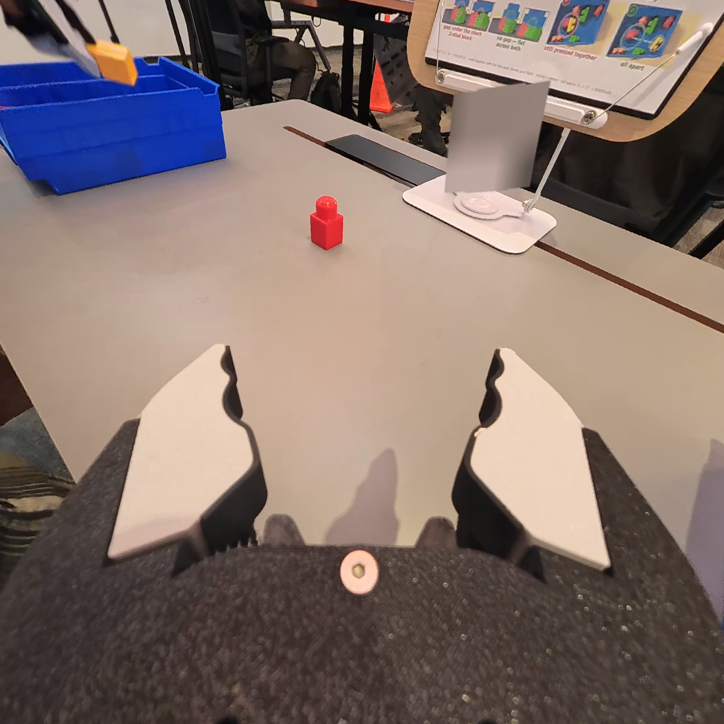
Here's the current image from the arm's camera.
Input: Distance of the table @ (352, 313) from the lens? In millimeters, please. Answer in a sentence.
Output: The distance between the lens and the table @ (352, 313) is 343 millimeters.
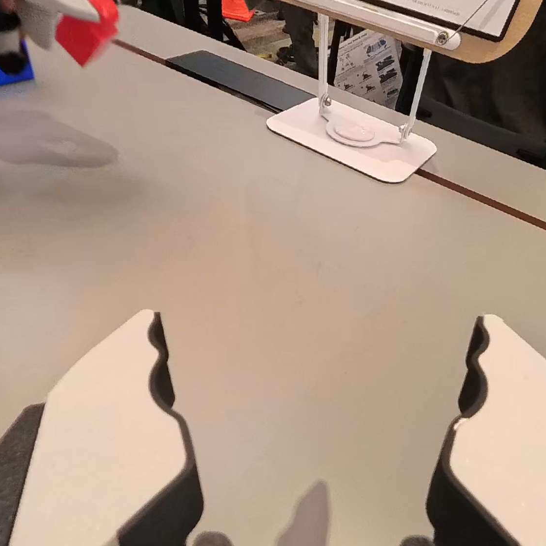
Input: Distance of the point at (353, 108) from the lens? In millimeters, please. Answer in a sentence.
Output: The distance between the lens and the point at (353, 108) is 688 millimeters.
